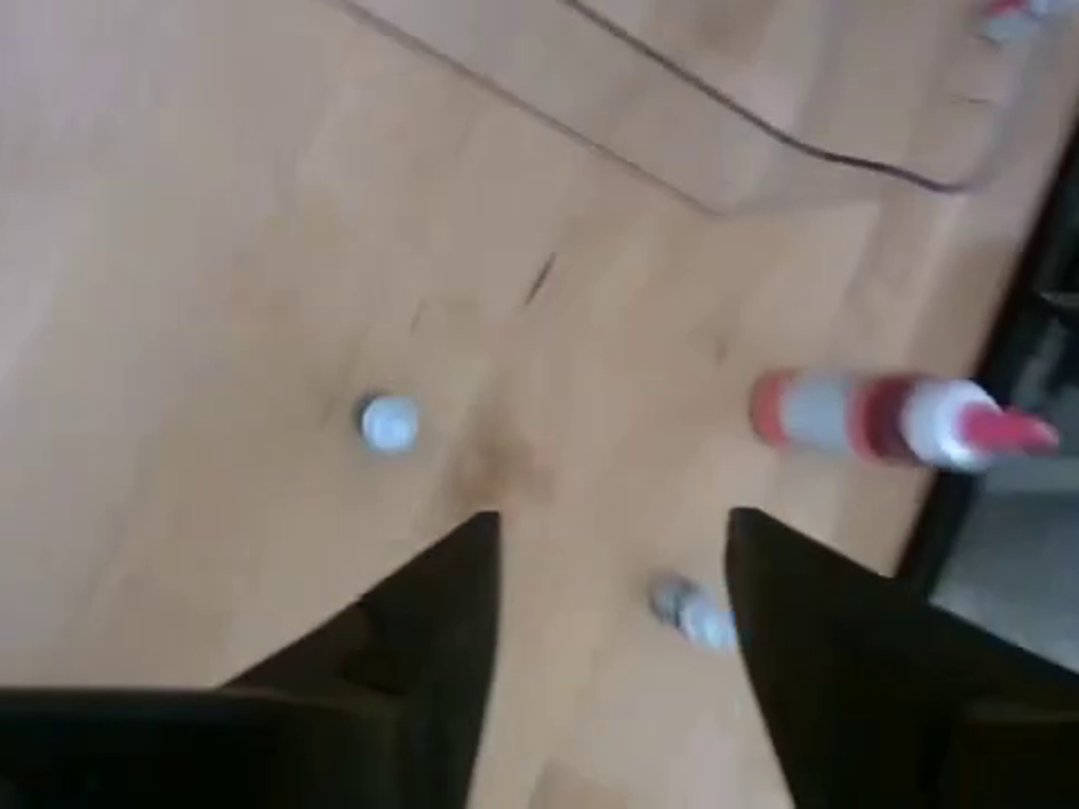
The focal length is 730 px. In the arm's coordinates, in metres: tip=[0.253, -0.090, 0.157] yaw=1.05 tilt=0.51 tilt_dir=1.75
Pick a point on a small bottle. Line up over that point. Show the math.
Small bottle: pixel (882, 416)
Where the gripper would land: (370, 455)
Gap right in the picture ≈ 0.156 m
Gap up in the picture ≈ 0.014 m
Picture right, in the arm's axes = (cos(yaw), sin(yaw)) = (cos(1.05), sin(1.05)) = (0.498, 0.867)
Picture up, in the arm's axes = (-sin(yaw), cos(yaw)) = (-0.867, 0.498)
Move = gap right × picture right + gap up × picture up = 0.156 × (0.498, 0.867) + 0.014 × (-0.867, 0.498) = (0.066, 0.142) m
Goal = tip + move = (0.253, -0.090) + (0.066, 0.142) = (0.319, 0.052) m
Distance to move = √(0.066² + 0.142²) = 0.157 m
Lined up already (within 0.02 m)? 0.157 ≥ 0.02, so no
